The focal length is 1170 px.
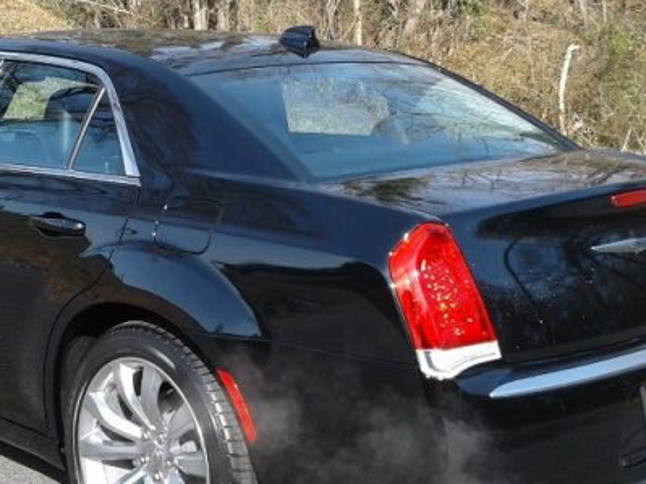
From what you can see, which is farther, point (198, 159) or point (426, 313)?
point (198, 159)

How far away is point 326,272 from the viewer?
3.00m

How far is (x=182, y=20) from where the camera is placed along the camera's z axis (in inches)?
892

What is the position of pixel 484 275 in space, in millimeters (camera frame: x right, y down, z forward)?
(401, 82, 2974)

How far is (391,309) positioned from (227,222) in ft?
1.90

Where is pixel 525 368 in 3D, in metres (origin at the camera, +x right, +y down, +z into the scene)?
(0.50, 0.31, 2.97)

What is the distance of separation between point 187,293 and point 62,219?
2.00 ft

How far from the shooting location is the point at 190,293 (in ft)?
10.5

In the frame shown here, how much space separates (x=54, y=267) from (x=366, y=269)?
1117 mm

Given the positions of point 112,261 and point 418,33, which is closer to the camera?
point 112,261

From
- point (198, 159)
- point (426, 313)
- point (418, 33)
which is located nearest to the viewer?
point (426, 313)

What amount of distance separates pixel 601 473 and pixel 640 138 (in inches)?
686

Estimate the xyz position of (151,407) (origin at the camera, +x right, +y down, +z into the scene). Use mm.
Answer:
(-491, 471, 3352)

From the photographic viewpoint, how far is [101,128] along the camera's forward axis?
3715mm

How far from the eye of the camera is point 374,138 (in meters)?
3.77

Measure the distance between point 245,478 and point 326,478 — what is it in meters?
0.24

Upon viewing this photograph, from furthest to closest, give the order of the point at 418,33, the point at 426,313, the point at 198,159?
the point at 418,33 → the point at 198,159 → the point at 426,313

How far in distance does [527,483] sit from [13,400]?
173 centimetres

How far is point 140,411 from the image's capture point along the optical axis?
3.38 meters

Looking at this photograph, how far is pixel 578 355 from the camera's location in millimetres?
3083

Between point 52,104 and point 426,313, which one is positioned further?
point 52,104

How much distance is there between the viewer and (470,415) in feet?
9.37

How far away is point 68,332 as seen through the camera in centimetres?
356
